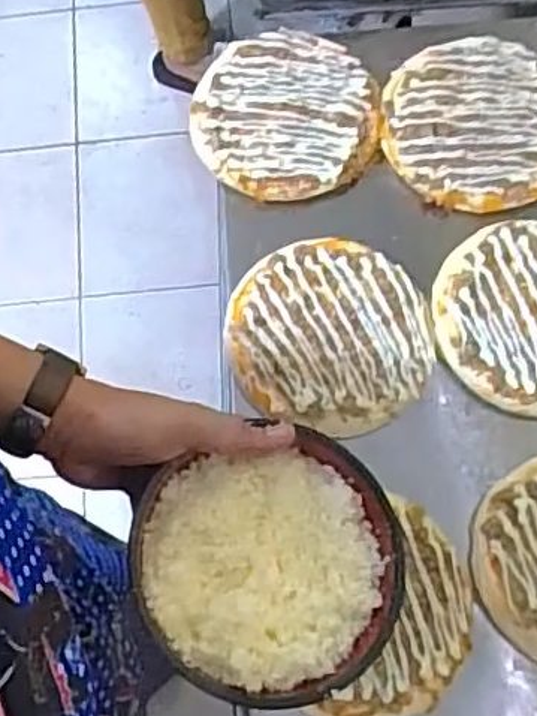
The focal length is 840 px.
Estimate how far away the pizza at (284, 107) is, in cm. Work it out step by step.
Edge pixels: (189, 117), (380, 117)
Real span ≈ 15.8 cm
Span in pixels = 380 − 189 = 191 px
Depth = focal length × real span ÷ span in pixels = 840 × 15.8 ÷ 191 = 69.5 cm
